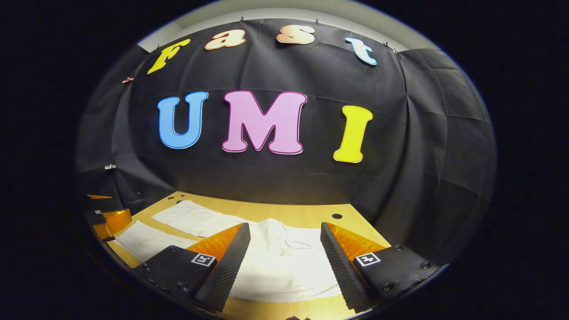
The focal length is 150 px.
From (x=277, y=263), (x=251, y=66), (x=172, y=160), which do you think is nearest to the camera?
(x=277, y=263)

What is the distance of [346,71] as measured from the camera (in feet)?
1.610

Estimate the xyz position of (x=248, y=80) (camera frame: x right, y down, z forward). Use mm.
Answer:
(-153, -387, 480)

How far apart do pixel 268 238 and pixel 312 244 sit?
15.6 centimetres

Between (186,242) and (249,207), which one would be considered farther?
(249,207)

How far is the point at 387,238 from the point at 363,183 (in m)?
0.454

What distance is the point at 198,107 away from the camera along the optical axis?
0.503 meters

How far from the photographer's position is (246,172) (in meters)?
0.633

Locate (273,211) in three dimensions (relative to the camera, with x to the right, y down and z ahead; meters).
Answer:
(-0.059, 0.276, 0.679)

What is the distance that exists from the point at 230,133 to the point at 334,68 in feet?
1.877

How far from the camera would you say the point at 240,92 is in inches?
19.24

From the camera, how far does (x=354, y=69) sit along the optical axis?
0.487 meters

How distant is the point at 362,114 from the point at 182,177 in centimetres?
99.4

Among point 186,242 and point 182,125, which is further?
point 182,125

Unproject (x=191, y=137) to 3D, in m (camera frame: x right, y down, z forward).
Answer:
(-0.435, -0.137, 0.546)

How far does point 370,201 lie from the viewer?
76.2 cm

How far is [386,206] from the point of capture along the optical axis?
70.6 centimetres

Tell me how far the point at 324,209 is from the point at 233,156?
1.882ft

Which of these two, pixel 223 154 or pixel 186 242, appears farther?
pixel 223 154

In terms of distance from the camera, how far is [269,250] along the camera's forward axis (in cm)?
37.9

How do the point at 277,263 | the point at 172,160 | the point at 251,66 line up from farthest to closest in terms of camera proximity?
1. the point at 172,160
2. the point at 251,66
3. the point at 277,263

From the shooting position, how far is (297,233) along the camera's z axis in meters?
0.491

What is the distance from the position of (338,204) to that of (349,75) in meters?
0.798
